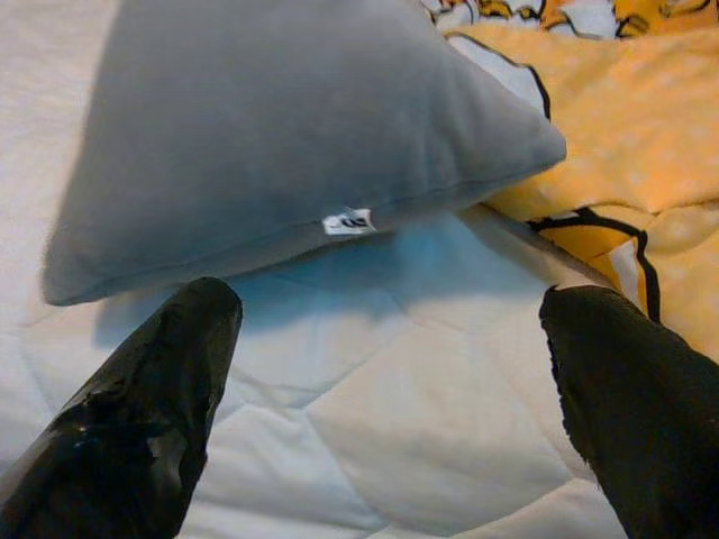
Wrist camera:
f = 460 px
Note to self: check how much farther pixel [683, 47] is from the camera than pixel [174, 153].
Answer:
7 inches
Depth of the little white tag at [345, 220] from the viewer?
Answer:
9 inches
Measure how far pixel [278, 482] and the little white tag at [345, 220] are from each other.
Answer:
6 inches
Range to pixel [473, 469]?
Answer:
10 inches
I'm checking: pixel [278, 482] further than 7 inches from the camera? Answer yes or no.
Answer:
Yes
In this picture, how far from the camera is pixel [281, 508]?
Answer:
10 inches
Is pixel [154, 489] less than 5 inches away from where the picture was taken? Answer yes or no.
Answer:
Yes
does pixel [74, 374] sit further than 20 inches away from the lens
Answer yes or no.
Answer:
No
